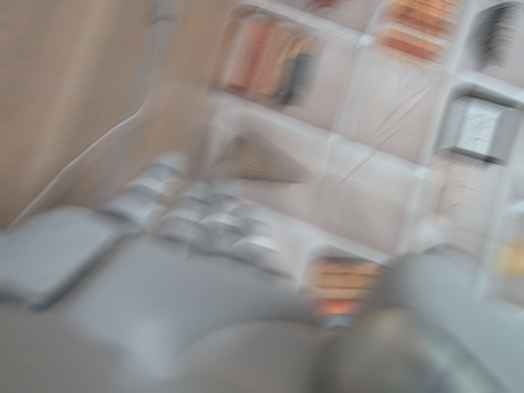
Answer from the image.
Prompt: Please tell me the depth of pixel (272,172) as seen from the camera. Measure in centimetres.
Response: 54.0

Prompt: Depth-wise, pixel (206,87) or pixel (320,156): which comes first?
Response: pixel (206,87)

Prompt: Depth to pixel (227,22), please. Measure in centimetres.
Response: 48.0

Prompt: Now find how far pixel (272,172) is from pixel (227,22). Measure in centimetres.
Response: 22.7

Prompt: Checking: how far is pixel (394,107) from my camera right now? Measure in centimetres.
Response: 55.6

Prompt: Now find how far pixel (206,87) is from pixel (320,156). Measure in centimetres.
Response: 21.6

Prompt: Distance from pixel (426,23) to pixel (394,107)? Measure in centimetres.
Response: 14.9

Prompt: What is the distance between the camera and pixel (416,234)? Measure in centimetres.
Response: 55.0

